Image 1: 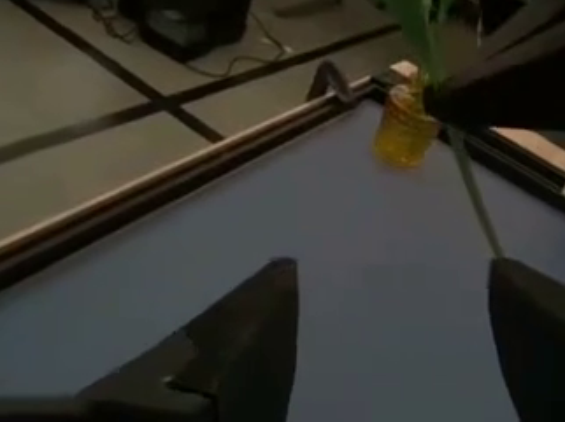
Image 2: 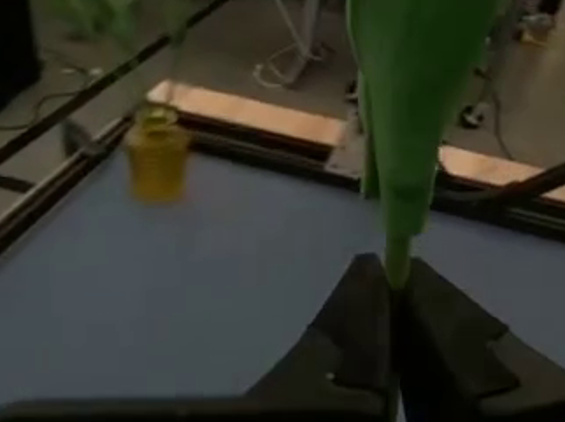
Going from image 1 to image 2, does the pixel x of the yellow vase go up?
no
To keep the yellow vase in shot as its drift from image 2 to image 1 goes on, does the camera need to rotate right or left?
right
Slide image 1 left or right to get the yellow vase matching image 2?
left
